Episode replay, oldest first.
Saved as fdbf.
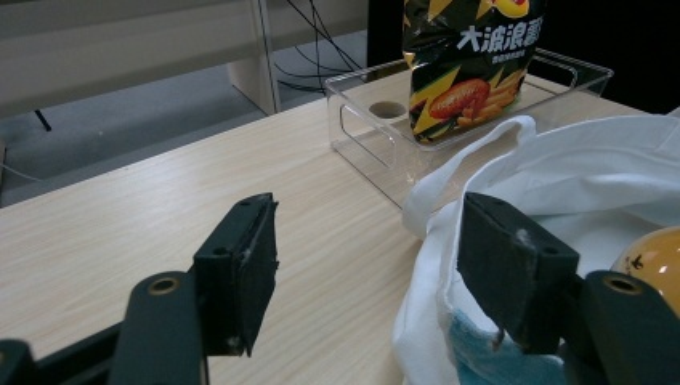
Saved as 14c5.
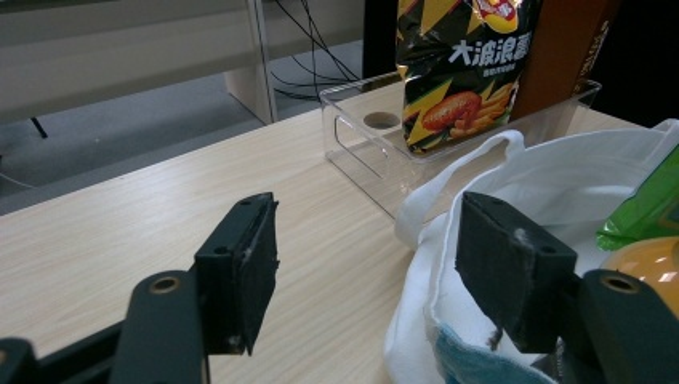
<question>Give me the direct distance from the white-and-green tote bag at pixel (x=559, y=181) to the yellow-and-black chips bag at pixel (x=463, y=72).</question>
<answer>14.1 centimetres.</answer>
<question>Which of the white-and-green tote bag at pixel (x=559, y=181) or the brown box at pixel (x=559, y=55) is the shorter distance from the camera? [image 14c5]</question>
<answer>The white-and-green tote bag.</answer>
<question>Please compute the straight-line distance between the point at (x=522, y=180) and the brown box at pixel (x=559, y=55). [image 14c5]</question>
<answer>16.7 centimetres.</answer>
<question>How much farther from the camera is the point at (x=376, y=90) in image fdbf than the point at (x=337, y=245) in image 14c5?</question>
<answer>8.8 centimetres.</answer>
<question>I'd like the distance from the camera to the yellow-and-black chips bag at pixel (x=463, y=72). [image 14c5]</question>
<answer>33.6 centimetres.</answer>
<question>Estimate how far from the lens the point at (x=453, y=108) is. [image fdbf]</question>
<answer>35.8 centimetres.</answer>
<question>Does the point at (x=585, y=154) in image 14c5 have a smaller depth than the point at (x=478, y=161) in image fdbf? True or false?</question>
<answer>True.</answer>
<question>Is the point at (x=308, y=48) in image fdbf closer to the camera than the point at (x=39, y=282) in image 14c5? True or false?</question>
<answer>False.</answer>
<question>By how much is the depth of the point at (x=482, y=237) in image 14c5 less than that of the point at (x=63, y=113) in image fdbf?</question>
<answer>175.9 centimetres.</answer>
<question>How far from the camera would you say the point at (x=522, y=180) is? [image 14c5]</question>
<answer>24.5 centimetres.</answer>
